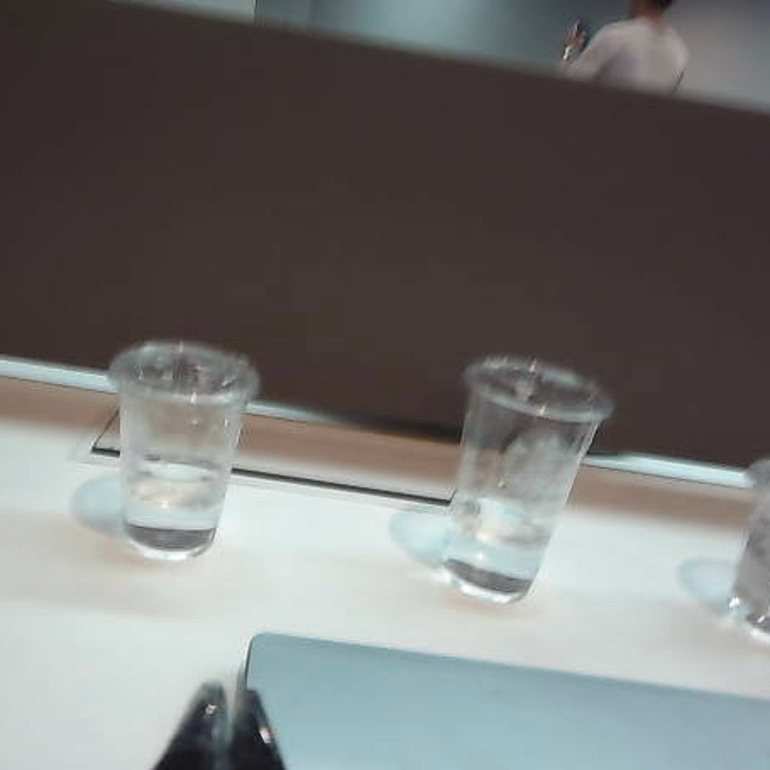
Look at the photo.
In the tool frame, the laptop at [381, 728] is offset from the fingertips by 43 millimetres right, 237 millimetres down and 187 millimetres forward.
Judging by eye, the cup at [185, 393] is 461 millimetres from the camera.
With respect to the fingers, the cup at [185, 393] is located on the left.
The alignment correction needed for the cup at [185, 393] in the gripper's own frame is 67 millimetres left and 136 millimetres down.
